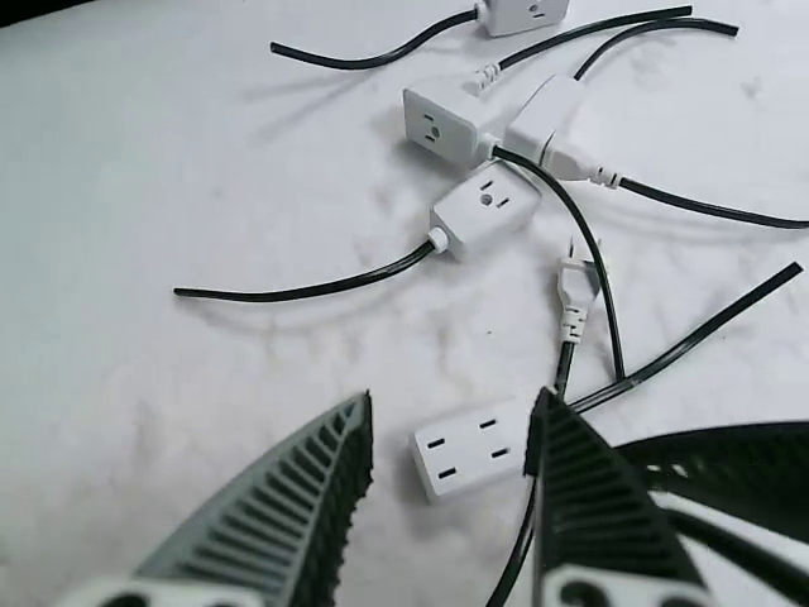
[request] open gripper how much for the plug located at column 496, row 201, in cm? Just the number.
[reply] 3.0
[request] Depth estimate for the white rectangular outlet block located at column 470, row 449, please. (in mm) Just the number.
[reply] 212
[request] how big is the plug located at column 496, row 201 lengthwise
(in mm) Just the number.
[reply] 51
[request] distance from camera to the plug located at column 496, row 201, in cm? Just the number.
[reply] 24.9
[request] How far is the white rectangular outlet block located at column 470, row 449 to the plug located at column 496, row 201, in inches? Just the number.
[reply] 4.1
